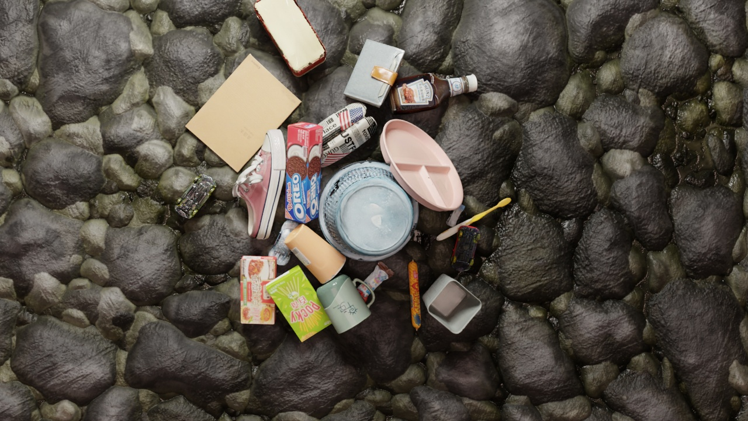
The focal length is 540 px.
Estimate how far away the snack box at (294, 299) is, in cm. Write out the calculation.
Edge pixels: (280, 274), (318, 332)
Real size ≈ 15.1 cm
Size in pixels = √((318 - 280)² + (332 - 274)²) = 69 px
Depth = focal length · real size / size in pixels = 540 · 15.1 / 69 = 118.2 cm
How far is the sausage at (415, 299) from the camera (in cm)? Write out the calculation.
Edge pixels: (412, 260), (417, 329)
Real size ≈ 15.8 cm
Size in pixels = √((417 - 412)² + (329 - 260)²) = 69 px
Depth = focal length · real size / size in pixels = 540 · 15.8 / 69 = 123.7 cm
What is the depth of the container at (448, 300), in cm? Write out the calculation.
Edge pixels: (429, 287), (470, 321)
Real size ≈ 11.7 cm
Size in pixels = √((470 - 429)² + (321 - 287)²) = 53 px
Depth = focal length · real size / size in pixels = 540 · 11.7 / 53 = 119.2 cm
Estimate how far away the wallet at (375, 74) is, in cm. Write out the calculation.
Edge pixels: (386, 44), (361, 102)
Real size ≈ 13.5 cm
Size in pixels = √((386 - 361)² + (102 - 44)²) = 63 px
Depth = focal length · real size / size in pixels = 540 · 13.5 / 63 = 115.7 cm
